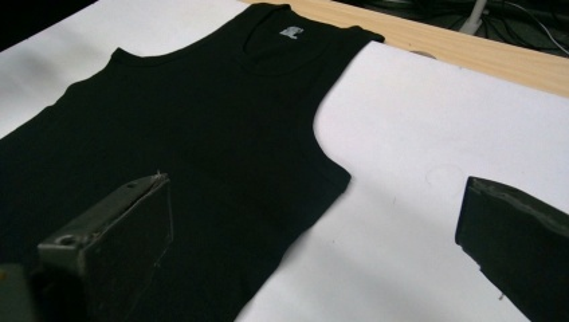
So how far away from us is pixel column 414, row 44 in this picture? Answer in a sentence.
The distance between the camera and pixel column 414, row 44 comes out to 38.3cm.
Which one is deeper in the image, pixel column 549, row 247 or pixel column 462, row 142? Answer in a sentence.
Ranking pixel column 462, row 142 and pixel column 549, row 247 by depth, the farther comes out as pixel column 462, row 142.
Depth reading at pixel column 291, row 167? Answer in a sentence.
Measured from the camera, pixel column 291, row 167 is 26.6cm away.
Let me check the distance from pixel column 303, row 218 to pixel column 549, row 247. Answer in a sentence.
Going straight from pixel column 303, row 218 to pixel column 549, row 247 covers 18.0cm.
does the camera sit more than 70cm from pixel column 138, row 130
No
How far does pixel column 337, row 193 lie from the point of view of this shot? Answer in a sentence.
The distance from the camera to pixel column 337, row 193 is 24.4cm.
